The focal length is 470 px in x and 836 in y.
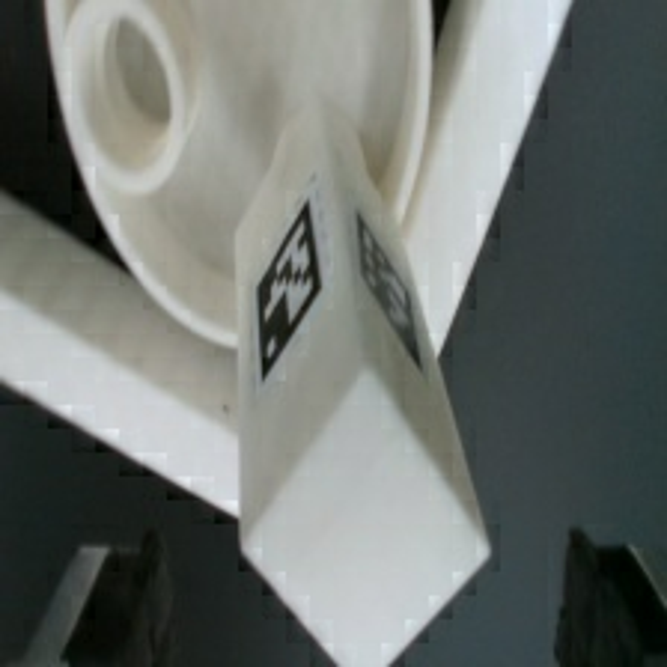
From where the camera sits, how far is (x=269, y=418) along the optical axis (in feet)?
0.32

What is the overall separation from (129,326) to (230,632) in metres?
0.12

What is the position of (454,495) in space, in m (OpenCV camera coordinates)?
(0.022, 0.018, 0.089)

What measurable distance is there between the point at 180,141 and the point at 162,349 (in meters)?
0.04

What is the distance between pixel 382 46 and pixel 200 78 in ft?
0.18

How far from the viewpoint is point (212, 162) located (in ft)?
0.51

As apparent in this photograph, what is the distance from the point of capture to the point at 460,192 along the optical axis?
0.14m

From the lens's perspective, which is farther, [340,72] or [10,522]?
[10,522]

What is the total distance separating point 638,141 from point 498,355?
0.06 meters

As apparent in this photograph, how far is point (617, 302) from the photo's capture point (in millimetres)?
177

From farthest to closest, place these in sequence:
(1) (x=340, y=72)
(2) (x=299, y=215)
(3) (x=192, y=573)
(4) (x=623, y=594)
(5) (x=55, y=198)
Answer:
(3) (x=192, y=573) > (5) (x=55, y=198) > (1) (x=340, y=72) > (2) (x=299, y=215) > (4) (x=623, y=594)

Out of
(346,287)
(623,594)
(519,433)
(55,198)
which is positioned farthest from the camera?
(519,433)

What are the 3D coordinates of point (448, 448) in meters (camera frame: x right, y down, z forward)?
(0.023, 0.014, 0.097)

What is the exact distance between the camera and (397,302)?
11.1 cm

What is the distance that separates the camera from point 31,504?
21.1 centimetres

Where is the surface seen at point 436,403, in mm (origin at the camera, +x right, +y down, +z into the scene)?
(21, 9, 103)

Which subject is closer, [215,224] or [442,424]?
[442,424]

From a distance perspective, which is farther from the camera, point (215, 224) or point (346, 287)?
point (215, 224)

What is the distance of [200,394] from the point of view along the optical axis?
159mm

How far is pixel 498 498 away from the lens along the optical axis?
0.21 m

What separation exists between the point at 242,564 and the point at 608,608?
176mm

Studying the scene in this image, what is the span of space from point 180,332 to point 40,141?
6.0 cm

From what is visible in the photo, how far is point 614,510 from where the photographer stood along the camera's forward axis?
0.21m
